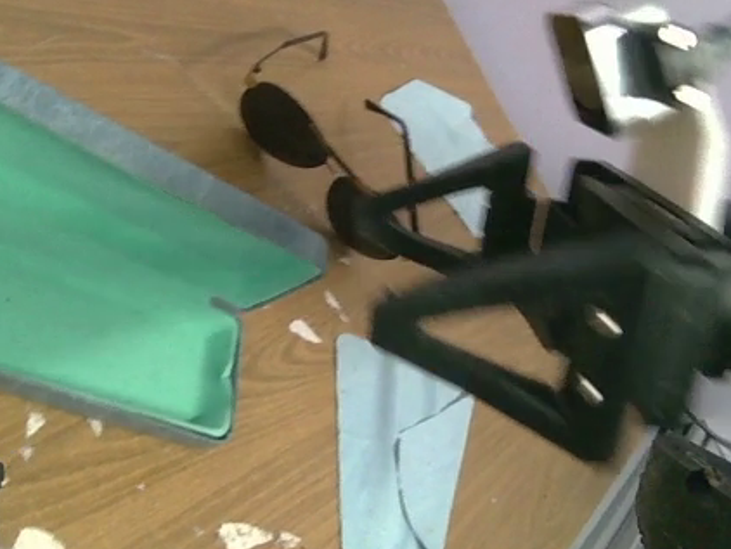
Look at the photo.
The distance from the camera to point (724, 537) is 79 millimeters.
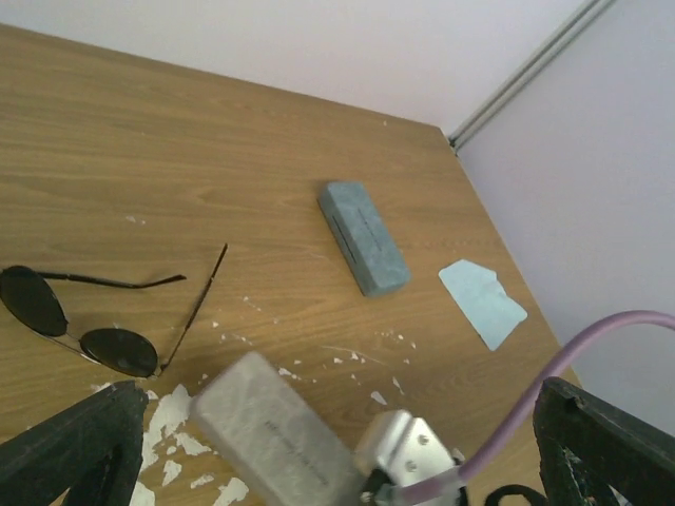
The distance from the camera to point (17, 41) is 451 millimeters.
